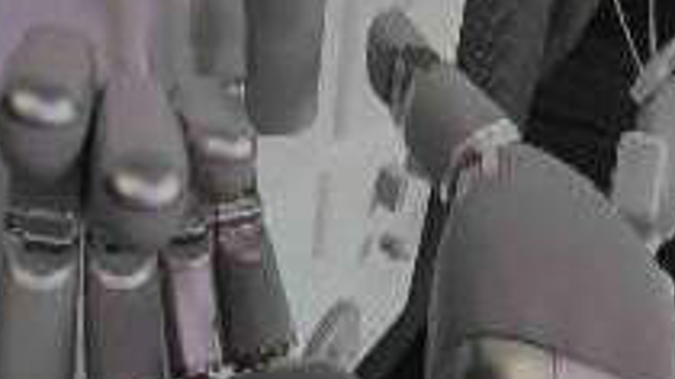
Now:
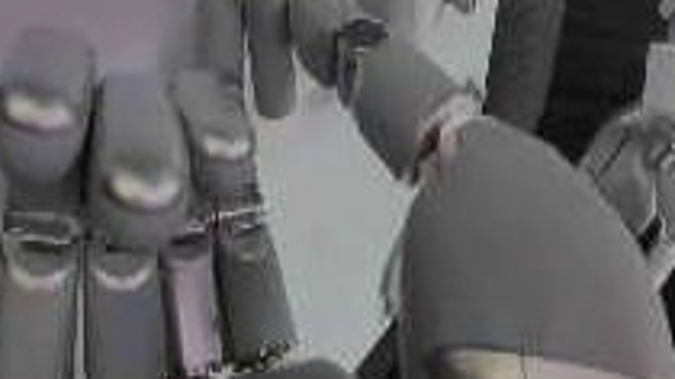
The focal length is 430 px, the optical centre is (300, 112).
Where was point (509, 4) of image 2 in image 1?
[471, 74]
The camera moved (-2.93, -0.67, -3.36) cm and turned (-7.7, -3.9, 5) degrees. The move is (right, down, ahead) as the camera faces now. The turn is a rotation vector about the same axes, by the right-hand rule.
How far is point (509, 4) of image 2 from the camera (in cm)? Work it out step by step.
Same point in image 1: (471, 74)
Lens distortion: too large to triangulate
Depth by eye ≈ 39.3 cm
